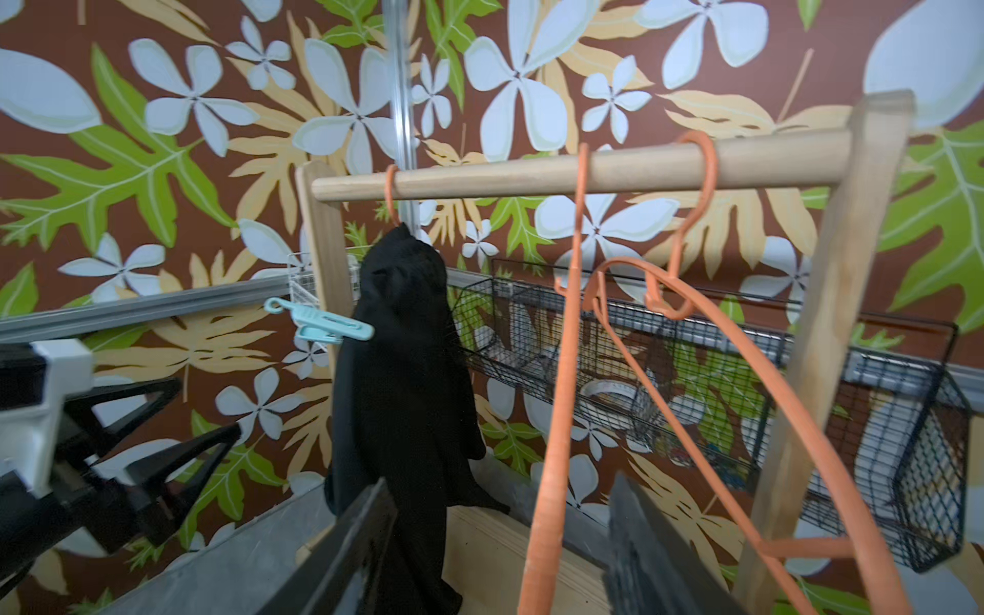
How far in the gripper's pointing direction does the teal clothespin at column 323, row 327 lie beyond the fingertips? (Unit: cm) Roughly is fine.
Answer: ~17 cm
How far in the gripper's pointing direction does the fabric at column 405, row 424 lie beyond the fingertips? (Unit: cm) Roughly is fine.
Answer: ~19 cm
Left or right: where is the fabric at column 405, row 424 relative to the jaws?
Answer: left
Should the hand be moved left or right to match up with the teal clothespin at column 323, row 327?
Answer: left
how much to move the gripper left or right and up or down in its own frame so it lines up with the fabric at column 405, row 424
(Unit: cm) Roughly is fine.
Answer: left by 9 cm and down by 16 cm
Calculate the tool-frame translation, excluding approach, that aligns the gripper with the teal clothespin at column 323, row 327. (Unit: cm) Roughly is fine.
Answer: left by 14 cm and down by 5 cm
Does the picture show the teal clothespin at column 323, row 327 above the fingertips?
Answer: yes
